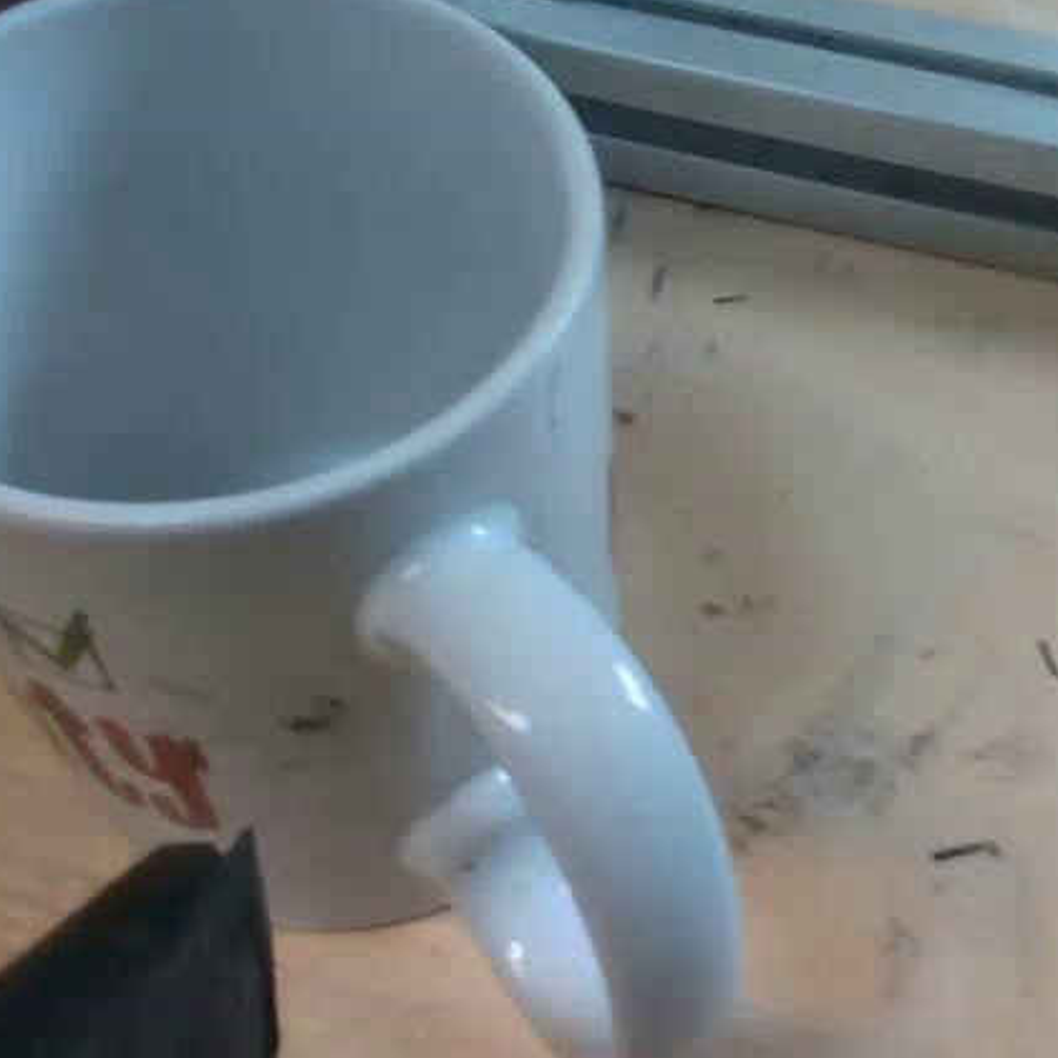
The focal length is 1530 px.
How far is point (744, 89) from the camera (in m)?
0.28
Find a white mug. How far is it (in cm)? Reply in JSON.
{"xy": [230, 316], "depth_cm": 21.7}
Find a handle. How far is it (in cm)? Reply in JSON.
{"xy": [583, 862], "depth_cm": 13.9}
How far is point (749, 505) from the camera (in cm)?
25.7
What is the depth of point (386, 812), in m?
0.19
